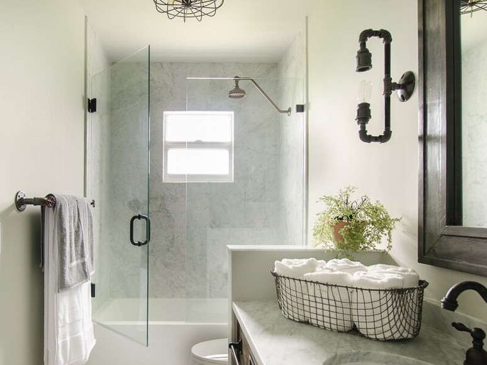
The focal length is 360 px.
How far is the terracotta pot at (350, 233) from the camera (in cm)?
130.6
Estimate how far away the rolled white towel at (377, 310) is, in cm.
93.4
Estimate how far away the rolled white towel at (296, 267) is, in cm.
111.8
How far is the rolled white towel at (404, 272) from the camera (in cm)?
97.3
